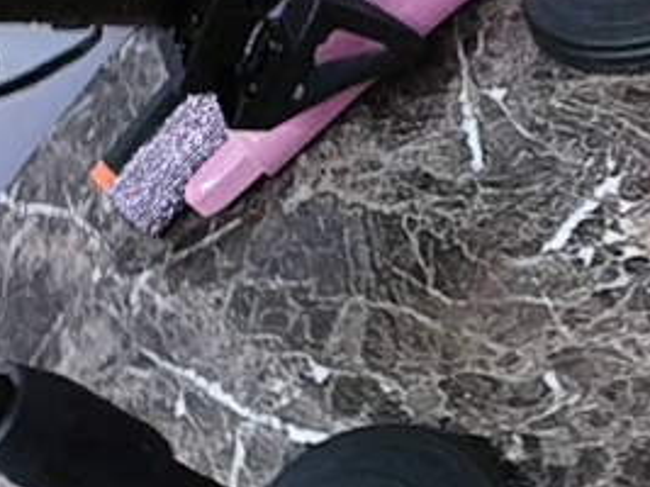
From where the camera is, is the spot at pixel (295,402) the more distant one compared to the spot at pixel (110,242)?
=> No
Give me the range from the camera to the spot at pixel (118,300). Use cm.
=> 41.6
depth from camera for the spot at pixel (115,81)
Use cm.
=> 56.7
The spot at pixel (176,208) — depth? Use cm.
=> 39.5
